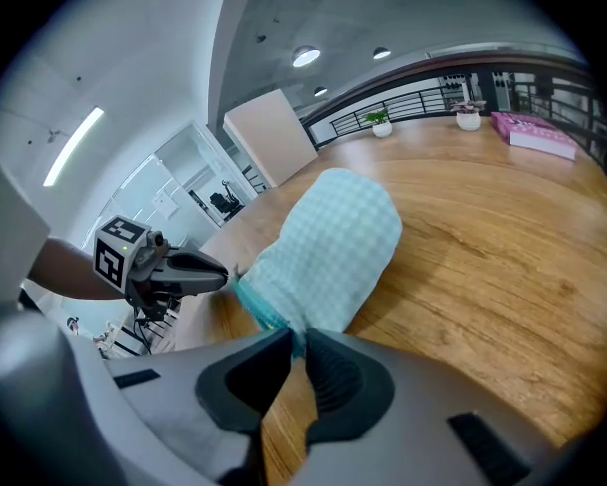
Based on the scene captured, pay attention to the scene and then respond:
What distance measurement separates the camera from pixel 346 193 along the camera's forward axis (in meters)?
0.125

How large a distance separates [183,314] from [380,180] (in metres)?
0.456

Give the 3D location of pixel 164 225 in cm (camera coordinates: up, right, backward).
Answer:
(35.8, -249.8, -215.6)

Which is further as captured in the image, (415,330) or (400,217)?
(400,217)

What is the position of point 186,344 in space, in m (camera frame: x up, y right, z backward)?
(-0.163, -0.192, -0.178)

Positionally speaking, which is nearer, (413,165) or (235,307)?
(235,307)

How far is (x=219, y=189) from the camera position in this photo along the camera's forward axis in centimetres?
437.3

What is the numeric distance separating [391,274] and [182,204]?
3.207m

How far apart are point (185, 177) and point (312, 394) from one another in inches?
203.46

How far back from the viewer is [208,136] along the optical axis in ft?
7.084

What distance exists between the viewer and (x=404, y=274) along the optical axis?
10.8 centimetres

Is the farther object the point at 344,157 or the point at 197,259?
the point at 344,157

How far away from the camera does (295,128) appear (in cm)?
51.6

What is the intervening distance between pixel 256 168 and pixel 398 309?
2.056 ft

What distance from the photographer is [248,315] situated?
0.160 m

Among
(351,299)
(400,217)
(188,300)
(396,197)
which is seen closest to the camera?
(351,299)

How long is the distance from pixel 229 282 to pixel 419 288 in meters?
0.256

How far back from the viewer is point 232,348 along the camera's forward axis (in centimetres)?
6.4

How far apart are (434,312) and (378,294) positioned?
43 mm

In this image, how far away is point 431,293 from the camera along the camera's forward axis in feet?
0.282

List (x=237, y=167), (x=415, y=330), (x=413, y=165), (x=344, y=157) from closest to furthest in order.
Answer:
(x=415, y=330), (x=413, y=165), (x=344, y=157), (x=237, y=167)

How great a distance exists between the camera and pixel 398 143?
30.5 centimetres

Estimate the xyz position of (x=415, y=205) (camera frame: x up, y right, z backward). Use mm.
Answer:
(44, 127, -149)
